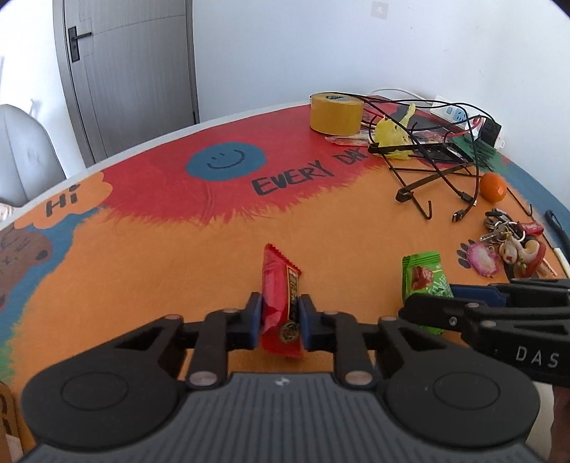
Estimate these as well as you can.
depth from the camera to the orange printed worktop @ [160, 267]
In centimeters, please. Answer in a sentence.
Seen from the camera, the orange printed worktop @ [160, 267] lies at a depth of 19.2 centimeters.
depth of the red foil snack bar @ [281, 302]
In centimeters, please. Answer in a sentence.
Seen from the camera, the red foil snack bar @ [281, 302] lies at a depth of 13.5 centimeters.
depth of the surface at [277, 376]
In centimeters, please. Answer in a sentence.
Seen from the camera, the surface at [277, 376] lies at a depth of 6.0 centimeters.
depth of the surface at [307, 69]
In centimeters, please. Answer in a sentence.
Seen from the camera, the surface at [307, 69] lies at a depth of 82.4 centimeters.
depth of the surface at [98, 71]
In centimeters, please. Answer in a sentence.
Seen from the camera, the surface at [98, 71] lies at a depth of 107.3 centimeters.
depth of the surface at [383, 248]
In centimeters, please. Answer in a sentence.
Seen from the camera, the surface at [383, 248] lies at a depth of 21.4 centimeters.
